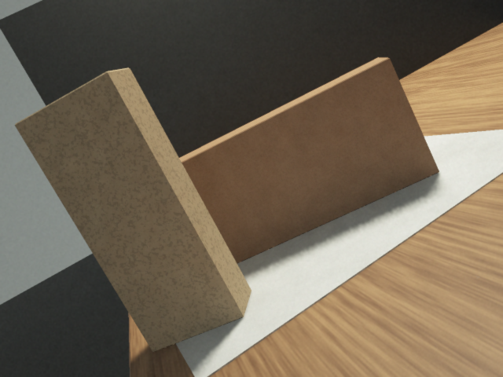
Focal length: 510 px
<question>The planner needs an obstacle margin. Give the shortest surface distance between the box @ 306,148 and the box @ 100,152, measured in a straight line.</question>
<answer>7.2 centimeters</answer>
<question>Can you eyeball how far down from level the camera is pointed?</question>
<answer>11°</answer>
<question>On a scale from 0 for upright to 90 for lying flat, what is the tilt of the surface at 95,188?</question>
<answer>0°</answer>
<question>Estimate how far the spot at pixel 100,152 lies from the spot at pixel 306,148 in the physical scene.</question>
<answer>18.0 centimeters</answer>
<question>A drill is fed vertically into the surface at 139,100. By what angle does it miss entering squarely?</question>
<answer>90°</answer>
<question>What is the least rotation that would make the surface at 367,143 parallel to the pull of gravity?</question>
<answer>0°</answer>
